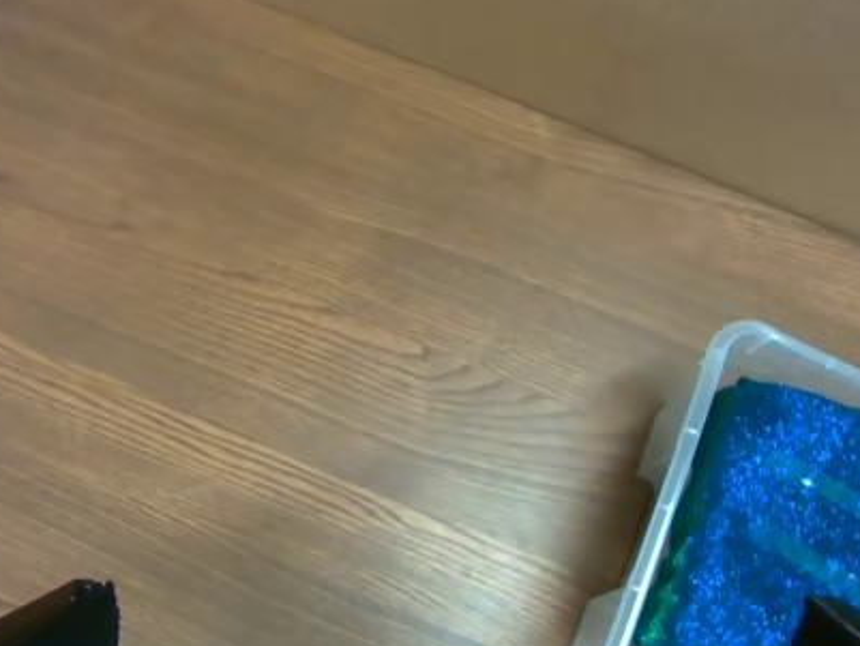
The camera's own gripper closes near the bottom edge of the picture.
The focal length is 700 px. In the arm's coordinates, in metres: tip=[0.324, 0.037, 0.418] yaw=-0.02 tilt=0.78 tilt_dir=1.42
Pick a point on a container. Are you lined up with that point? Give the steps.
Container: pixel (655, 546)
Where the gripper would land if lowered straight down: (371, 604)
Gap right in the picture ≈ 0.159 m
Gap up in the picture ≈ 0.035 m
Picture right, in the arm's axes = (cos(yaw), sin(yaw)) = (cos(-0.02), sin(-0.02)) = (1.000, -0.020)
Picture up, in the arm's axes = (-sin(yaw), cos(yaw)) = (0.020, 1.000)
Move = gap right * picture right + gap up * picture up = 0.159 * (1.000, -0.020) + 0.035 * (0.020, 1.000) = (0.160, 0.032) m
Target = tip + move = (0.324, 0.037) + (0.160, 0.032) = (0.484, 0.069) m
Distance to move = sqrt(0.160^2 + 0.032^2) = 0.163 m
Lined up (within 0.02 m)? 0.163 >= 0.02, so no
